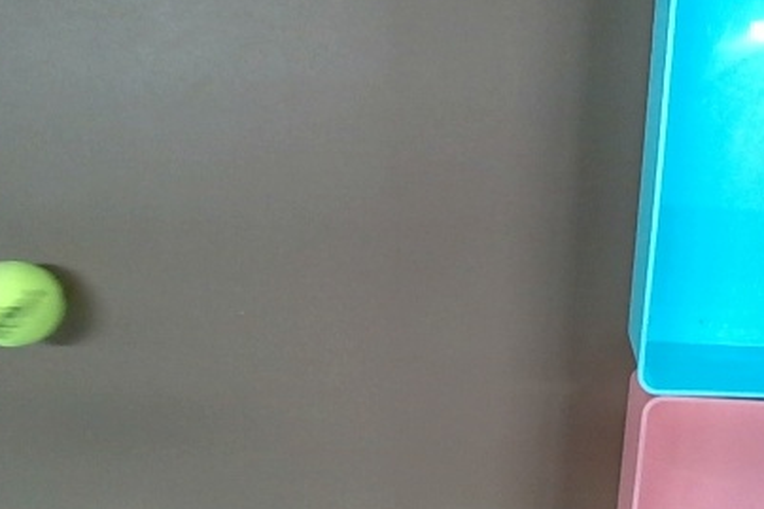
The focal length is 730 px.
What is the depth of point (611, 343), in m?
0.60
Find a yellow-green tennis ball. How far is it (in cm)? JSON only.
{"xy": [8, 303], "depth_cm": 55.7}
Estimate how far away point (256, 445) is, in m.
0.63
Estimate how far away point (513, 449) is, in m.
0.62
